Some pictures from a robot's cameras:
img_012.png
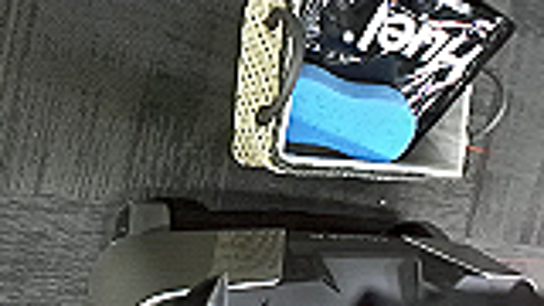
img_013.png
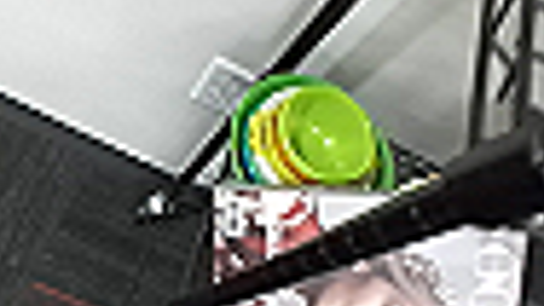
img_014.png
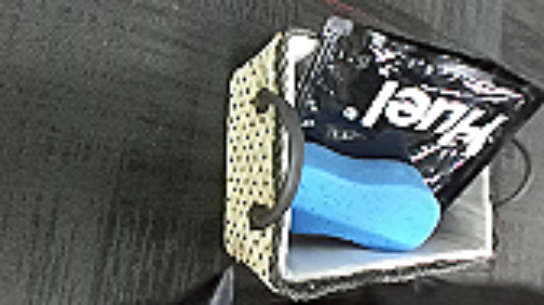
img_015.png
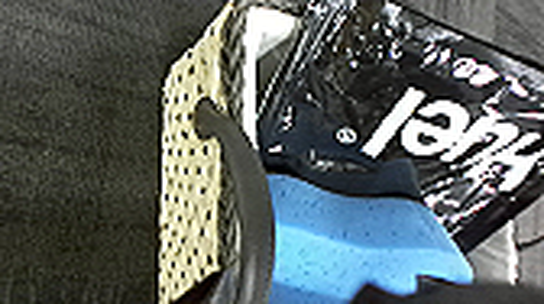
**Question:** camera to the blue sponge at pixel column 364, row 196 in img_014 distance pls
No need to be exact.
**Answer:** 0.37 m

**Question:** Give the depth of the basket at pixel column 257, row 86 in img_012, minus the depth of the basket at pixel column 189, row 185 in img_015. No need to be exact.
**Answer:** 0.23 m

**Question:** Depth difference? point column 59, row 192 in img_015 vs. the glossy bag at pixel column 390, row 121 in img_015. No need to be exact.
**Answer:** 0.04 m

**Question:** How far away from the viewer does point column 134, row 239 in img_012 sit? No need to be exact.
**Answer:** 0.33 m

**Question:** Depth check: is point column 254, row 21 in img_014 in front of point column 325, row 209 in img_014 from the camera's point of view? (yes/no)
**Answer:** no

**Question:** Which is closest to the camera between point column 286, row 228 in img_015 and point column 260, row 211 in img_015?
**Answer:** point column 260, row 211 in img_015

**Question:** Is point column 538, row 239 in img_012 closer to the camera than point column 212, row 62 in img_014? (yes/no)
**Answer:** no

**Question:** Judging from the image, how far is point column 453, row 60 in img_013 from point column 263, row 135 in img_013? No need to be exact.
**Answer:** 0.23 m

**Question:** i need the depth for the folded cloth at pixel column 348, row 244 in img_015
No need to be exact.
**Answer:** 0.23 m

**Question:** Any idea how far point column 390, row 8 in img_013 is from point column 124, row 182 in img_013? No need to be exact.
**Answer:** 0.78 m

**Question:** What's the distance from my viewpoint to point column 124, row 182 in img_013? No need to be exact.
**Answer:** 1.18 m

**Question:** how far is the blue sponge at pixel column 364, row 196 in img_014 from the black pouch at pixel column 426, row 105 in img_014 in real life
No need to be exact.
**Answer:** 0.13 m

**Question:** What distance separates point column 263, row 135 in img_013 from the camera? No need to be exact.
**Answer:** 0.56 m

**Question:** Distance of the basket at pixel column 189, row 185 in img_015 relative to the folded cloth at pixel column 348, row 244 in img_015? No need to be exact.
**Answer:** 0.14 m

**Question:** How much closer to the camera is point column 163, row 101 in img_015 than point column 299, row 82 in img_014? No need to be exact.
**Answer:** 0.05 m

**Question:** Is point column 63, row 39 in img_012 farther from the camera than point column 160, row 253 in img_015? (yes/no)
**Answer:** yes

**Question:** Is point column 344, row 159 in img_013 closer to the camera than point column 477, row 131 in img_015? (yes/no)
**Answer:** no

